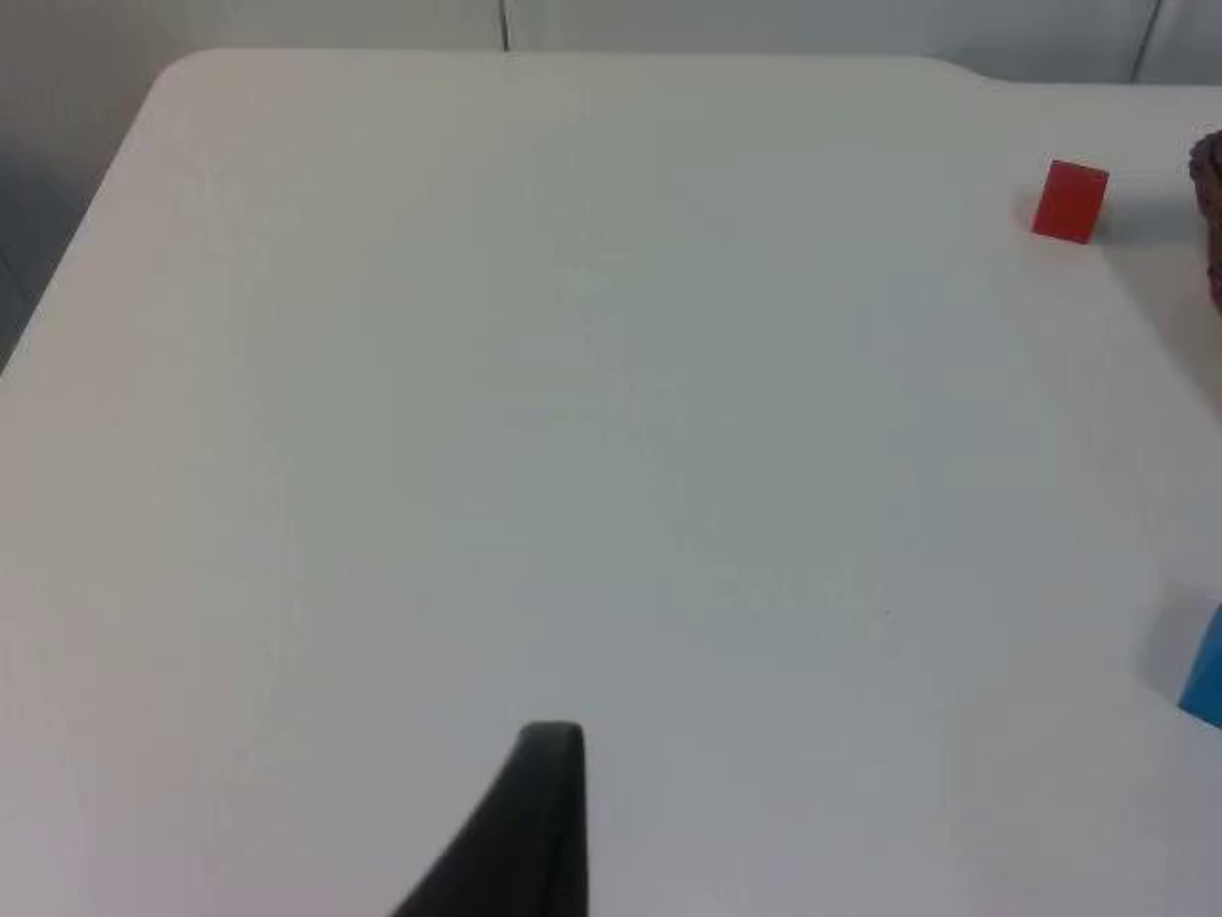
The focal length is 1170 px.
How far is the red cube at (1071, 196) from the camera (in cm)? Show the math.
Real span ≈ 3.8 cm
Endpoints: (1059, 238), (1081, 165)
Span in pixels = √((1081 - 1059)² + (238 - 165)²) = 76 px
Distance from the camera = focal length × real span / span in pixels = 1170 × 3.8 / 76 = 58.5 cm
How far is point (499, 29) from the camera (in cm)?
73.4
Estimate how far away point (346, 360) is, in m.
0.562
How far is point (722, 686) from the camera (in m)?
0.448
